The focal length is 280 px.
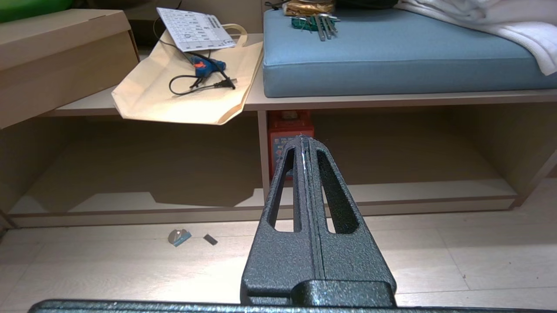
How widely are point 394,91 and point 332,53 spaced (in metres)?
0.17

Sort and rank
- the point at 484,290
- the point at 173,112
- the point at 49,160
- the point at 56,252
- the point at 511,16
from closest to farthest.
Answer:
the point at 173,112 → the point at 511,16 → the point at 484,290 → the point at 56,252 → the point at 49,160

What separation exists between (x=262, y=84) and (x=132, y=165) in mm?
581

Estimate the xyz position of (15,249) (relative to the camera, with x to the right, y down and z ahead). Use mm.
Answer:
(-771, 268, 826)

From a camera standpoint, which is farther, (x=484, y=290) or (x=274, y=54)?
(x=484, y=290)

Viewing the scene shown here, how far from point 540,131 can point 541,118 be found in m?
0.04

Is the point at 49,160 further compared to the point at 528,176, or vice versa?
the point at 49,160

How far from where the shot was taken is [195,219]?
875 mm

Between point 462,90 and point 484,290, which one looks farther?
point 484,290

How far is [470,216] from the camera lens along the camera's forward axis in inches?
36.06

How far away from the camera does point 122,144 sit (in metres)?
1.06

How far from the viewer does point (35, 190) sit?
0.92 metres

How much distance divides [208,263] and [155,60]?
56.8cm

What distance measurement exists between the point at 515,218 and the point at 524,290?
26.1cm

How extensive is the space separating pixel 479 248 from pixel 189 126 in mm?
1068

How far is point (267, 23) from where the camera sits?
775 mm

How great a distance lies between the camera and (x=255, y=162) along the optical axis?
0.99 meters

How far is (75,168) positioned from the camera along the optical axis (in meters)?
0.98

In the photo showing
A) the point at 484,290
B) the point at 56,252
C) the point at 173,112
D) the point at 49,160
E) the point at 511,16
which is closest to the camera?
the point at 173,112

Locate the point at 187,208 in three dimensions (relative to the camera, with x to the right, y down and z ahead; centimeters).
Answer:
(-27.3, 14.9, 85.1)

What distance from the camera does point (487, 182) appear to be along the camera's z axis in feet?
3.02

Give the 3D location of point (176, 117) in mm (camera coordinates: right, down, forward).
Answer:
(-209, -84, 582)

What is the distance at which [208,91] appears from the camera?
2.161 ft
